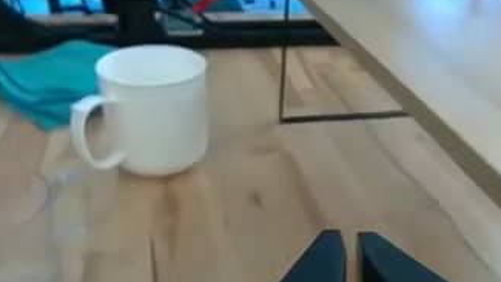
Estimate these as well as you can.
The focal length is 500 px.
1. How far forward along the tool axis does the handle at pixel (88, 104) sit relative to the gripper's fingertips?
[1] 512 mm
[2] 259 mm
2
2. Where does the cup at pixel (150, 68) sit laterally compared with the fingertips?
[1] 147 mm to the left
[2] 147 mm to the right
1
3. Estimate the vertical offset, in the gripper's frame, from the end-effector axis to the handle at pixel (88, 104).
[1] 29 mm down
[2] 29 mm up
1
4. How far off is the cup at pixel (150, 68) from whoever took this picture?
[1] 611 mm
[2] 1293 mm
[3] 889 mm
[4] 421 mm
4
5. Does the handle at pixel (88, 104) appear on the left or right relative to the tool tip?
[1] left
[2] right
1
